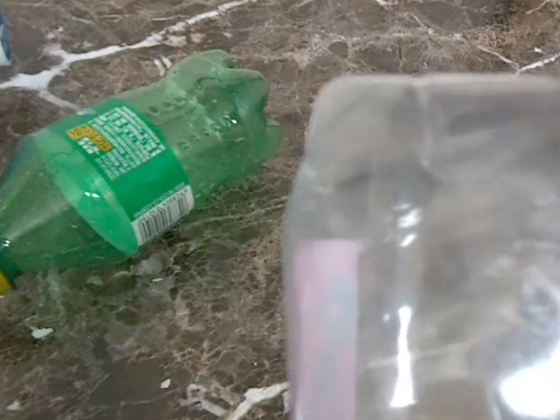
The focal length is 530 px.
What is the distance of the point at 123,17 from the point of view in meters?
0.41

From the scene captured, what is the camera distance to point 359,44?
429mm

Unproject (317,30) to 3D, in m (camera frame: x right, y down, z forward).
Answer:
(0.032, -0.127, 0.430)

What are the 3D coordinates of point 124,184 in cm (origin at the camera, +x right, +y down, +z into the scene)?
(-6.0, -0.9, 26.5)

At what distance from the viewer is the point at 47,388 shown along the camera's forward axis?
26.7 cm

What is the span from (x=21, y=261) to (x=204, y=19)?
220 millimetres

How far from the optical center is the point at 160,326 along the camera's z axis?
0.28 m

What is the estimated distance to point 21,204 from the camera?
0.27m

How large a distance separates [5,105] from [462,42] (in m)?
0.32

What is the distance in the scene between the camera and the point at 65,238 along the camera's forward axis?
0.27 meters

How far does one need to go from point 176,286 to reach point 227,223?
44mm

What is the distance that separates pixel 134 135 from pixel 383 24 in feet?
0.83

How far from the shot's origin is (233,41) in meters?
0.41

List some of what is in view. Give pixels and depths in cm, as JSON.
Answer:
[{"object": "green bottle", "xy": [123, 175], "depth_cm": 26.5}]

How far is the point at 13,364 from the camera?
0.897 feet

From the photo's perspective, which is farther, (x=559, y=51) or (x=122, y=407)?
(x=559, y=51)
